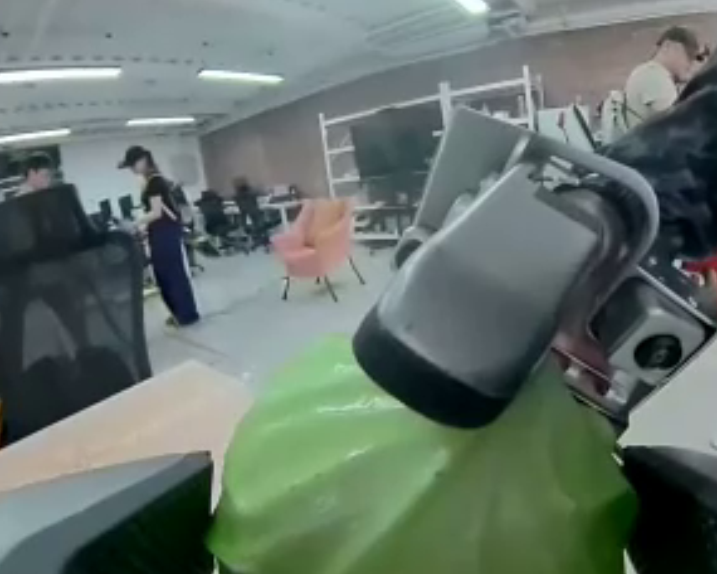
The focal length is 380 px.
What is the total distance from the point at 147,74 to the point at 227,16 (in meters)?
1.688

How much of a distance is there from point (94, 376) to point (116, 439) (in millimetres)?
523

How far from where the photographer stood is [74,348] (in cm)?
86.6

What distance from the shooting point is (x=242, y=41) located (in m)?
3.940

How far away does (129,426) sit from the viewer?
516 mm

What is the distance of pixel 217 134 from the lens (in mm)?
5829

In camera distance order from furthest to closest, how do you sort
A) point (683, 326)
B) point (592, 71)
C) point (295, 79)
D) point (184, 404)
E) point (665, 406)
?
point (295, 79) > point (592, 71) > point (665, 406) > point (184, 404) > point (683, 326)

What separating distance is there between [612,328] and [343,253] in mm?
3405

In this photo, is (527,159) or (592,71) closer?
(527,159)

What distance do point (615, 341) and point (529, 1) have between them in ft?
15.112

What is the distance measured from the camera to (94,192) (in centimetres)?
507.3

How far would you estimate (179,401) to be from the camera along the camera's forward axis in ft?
1.881

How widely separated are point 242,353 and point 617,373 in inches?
103.49

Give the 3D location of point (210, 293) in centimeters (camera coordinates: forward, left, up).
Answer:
(405.2, 160.4, -8.1)

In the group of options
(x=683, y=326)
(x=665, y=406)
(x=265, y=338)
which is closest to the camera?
(x=683, y=326)

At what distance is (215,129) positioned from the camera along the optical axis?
5.795 meters

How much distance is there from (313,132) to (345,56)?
113.3 cm

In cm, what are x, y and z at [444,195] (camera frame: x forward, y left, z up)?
(14.9, -3.5, 3.8)

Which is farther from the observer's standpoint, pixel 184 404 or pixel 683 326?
pixel 184 404

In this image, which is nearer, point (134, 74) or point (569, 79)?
point (569, 79)

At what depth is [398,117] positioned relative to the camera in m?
4.266

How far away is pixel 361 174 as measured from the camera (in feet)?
15.662

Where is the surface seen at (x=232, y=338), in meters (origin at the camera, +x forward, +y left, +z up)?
(2.824, 0.941, -0.390)
